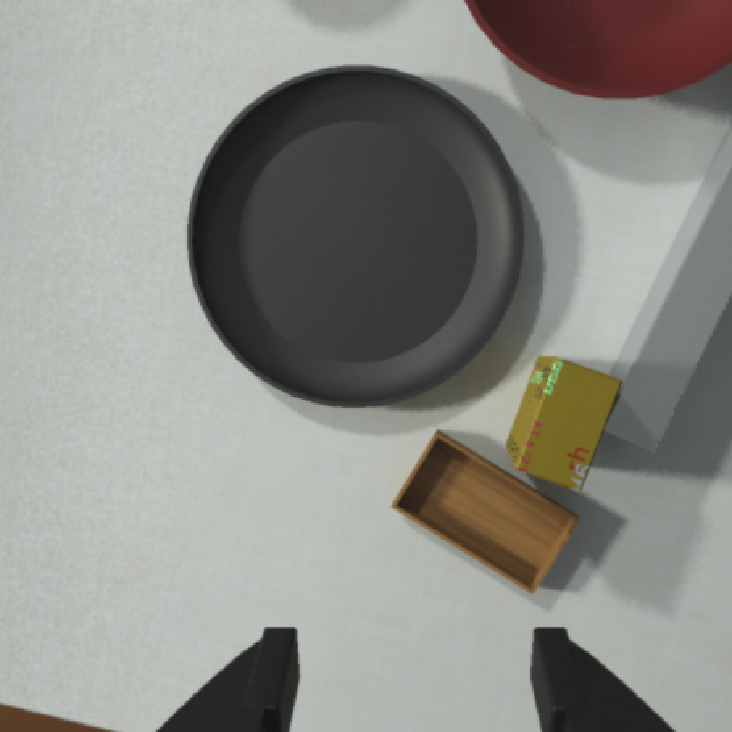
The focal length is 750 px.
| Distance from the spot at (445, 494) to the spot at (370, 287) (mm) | 91 mm |
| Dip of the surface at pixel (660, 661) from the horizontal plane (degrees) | 0 degrees |
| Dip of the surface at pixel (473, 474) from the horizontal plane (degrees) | 0 degrees |
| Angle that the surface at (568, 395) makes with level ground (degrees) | 0 degrees |
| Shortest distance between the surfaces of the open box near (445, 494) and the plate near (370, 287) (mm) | 16 mm |
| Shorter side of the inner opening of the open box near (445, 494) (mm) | 33 mm |
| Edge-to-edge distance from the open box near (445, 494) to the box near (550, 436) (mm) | 9 mm |
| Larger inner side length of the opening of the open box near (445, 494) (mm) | 64 mm |
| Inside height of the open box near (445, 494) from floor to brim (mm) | 10 mm |
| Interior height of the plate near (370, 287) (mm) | 12 mm |
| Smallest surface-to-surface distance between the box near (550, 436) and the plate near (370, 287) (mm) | 20 mm |
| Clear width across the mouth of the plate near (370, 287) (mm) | 130 mm |
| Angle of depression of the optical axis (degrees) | 82 degrees |
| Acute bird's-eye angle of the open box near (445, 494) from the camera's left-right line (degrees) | 31 degrees |
